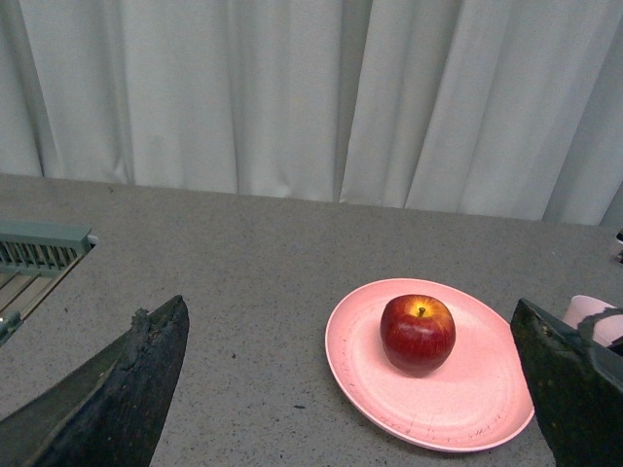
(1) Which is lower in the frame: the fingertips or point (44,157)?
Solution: the fingertips
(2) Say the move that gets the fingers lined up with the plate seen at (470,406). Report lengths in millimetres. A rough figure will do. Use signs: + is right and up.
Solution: [+153, -277]
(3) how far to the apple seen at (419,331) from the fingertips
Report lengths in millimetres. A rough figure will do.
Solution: 306
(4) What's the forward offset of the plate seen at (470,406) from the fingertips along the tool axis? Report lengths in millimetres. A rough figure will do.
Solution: 176
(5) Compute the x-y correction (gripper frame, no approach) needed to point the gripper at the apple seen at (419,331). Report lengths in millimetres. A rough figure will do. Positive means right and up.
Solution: [+97, -203]
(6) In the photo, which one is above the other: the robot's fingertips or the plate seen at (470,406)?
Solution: the robot's fingertips
